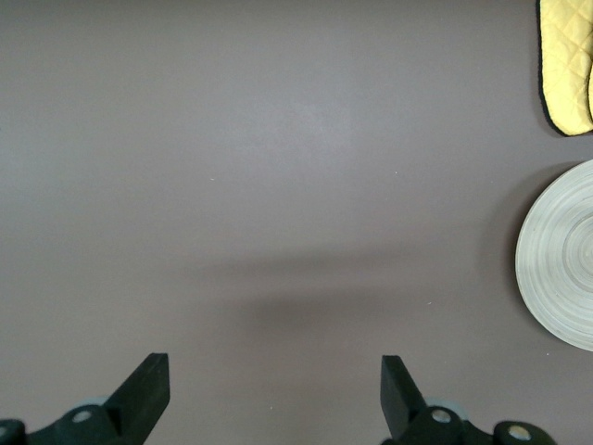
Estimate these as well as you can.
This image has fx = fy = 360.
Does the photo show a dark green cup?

No

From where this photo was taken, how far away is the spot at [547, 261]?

Around 53 centimetres.

